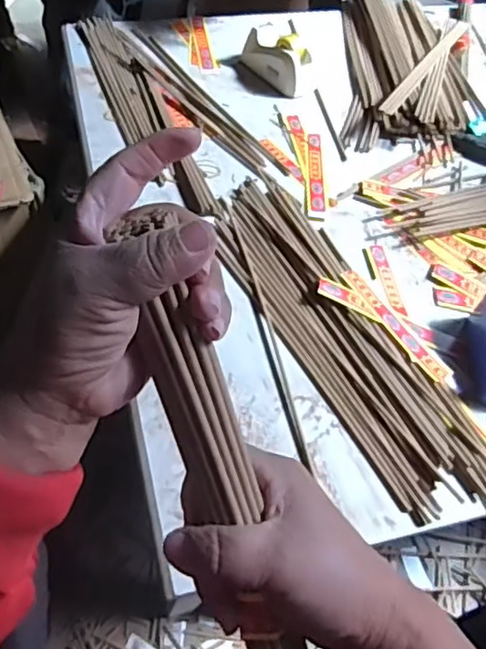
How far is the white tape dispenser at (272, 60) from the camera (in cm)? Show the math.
Opposite edges: (291, 21), (291, 99)
Physical span ≈ 10.9 cm
Span in the image = 99 − 21 = 78 px
Focal length ≈ 610 px
Depth = focal length × physical span / span in the image = 610 × 10.9 / 78 = 85.2 cm
